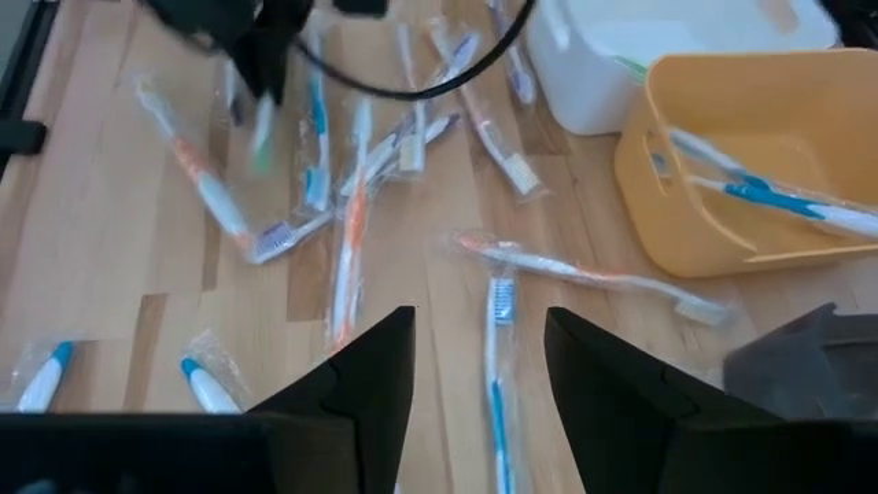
Prompt: Please estimate how far the blue toothbrush at pixel (495, 398) lies ahead of the gripper tips along its pointing axis. Give it in metres. Round it.
Response: 0.12

Prompt: how about the blue toothbrush at pixel (495, 398), up or down from the gripper axis in the gripper cam?
Response: down

Prompt: Sideways distance, fingertips to the blue toothbrush at pixel (495, 398)? Give it in metres. Round it.
Response: 0.02 to the right

